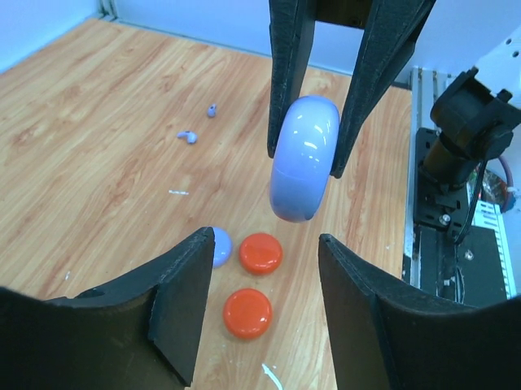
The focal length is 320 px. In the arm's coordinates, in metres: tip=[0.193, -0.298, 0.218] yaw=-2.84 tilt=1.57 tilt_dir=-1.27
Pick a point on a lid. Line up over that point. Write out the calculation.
Lid: pixel (247, 312)
Where the gripper would land: (263, 237)
Offset right in the image ≈ -0.011 m
Offset up in the image ≈ 0.031 m (measured in the arm's xy plane; from this camera angle, the point appears below the landing spot)
Image right, in the arm's axes = (cos(yaw), sin(yaw)) = (cos(-2.84), sin(-2.84)) = (-0.955, -0.297)
Image up, in the arm's axes = (-sin(yaw), cos(yaw)) = (0.297, -0.955)
Move = offset right × image right + offset up × image up = -0.011 × (-0.955, -0.297) + 0.031 × (0.297, -0.955) = (0.020, -0.026) m
Target = tip + move = (0.193, -0.298) + (0.020, -0.026) = (0.213, -0.324) m
Length of the move = √(0.020² + (-0.026)²) = 0.033 m
Lined up before the move (within 0.02 m)? 0.033 ≥ 0.02, so no
